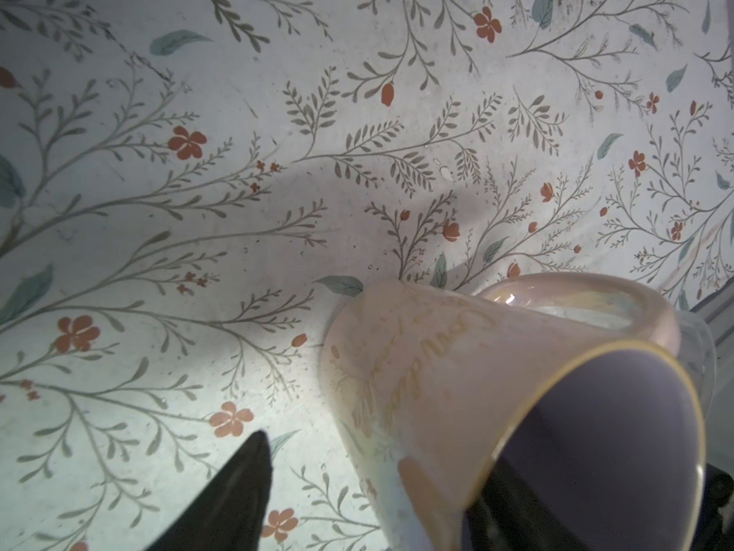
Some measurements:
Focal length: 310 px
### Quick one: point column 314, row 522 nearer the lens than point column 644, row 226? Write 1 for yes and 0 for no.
1

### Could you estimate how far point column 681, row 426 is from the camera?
approx. 0.08 m

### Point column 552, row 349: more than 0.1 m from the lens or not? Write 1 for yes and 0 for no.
0

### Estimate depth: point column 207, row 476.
approx. 0.15 m

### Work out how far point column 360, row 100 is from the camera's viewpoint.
approx. 0.16 m

